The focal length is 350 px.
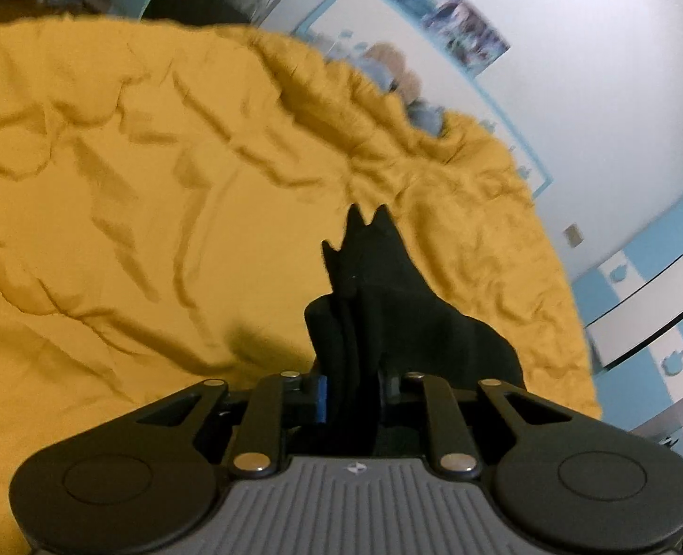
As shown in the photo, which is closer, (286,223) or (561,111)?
(286,223)

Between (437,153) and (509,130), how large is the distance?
3.253ft

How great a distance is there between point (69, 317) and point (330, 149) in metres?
0.551

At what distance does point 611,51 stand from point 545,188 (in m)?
0.996

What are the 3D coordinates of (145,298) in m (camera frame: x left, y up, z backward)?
(0.137, -0.015, -0.219)

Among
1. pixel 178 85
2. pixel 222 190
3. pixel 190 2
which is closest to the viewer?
pixel 222 190

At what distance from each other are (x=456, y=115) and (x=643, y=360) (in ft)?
5.386

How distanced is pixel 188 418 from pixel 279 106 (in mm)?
639

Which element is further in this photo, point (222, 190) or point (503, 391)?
point (222, 190)

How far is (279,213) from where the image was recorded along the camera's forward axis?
1.322 feet

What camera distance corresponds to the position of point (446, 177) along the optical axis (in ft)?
2.744

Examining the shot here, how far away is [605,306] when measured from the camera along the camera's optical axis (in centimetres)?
180.4

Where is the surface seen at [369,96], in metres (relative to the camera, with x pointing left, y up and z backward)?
(-0.074, 0.505, -0.891)

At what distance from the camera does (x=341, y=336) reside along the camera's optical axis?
152 mm

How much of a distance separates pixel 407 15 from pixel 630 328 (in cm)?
211.2

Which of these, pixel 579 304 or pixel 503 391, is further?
pixel 579 304

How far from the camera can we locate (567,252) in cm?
203.2

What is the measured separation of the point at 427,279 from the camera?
62.9 centimetres

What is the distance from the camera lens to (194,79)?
0.406 metres

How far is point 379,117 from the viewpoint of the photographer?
896 mm

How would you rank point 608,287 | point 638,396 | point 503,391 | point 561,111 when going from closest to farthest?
point 503,391
point 638,396
point 561,111
point 608,287

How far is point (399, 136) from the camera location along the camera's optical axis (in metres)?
0.908

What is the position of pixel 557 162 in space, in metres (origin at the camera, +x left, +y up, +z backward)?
(-1.254, 0.678, -1.696)
